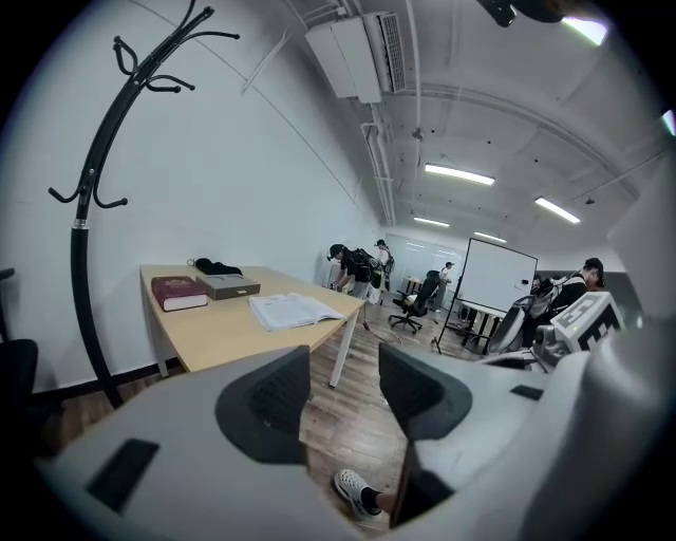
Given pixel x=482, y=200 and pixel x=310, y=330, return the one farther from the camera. pixel x=482, y=200
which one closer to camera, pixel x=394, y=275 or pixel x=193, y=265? pixel x=193, y=265
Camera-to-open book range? 0.60 meters
